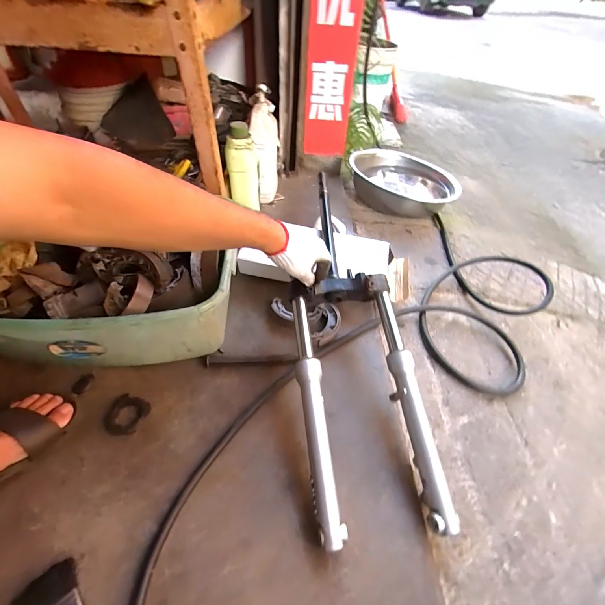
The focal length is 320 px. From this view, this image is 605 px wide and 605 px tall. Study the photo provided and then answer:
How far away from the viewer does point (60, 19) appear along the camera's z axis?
48.3cm

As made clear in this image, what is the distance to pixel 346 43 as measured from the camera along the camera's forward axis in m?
0.88

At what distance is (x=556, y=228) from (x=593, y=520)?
4.284 ft

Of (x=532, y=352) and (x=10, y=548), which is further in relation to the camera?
(x=532, y=352)

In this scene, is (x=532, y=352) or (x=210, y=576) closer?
(x=210, y=576)

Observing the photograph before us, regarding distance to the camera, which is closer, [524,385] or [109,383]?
[109,383]

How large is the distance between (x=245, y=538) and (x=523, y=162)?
94.57 inches

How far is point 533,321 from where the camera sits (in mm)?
800

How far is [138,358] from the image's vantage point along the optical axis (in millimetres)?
544

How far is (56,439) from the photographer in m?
0.47

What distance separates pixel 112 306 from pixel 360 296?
0.42 meters

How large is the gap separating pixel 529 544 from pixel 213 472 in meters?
0.46

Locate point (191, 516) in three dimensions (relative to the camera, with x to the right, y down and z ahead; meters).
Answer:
(-0.149, 0.287, 0.423)

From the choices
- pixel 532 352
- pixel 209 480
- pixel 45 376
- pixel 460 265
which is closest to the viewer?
pixel 209 480

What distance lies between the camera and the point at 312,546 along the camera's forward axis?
40.4 cm

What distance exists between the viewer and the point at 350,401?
0.55 meters

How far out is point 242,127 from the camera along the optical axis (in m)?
0.67

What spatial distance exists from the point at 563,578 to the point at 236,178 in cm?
88.1

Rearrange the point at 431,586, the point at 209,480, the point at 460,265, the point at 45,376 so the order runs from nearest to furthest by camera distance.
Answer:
the point at 431,586, the point at 209,480, the point at 45,376, the point at 460,265

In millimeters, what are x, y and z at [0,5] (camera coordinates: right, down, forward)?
(-456, -450, 478)

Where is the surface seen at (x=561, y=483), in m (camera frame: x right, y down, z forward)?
(0.421, 0.295, 0.515)

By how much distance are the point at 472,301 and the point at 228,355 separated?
1.954ft

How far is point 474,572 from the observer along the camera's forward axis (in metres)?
0.41
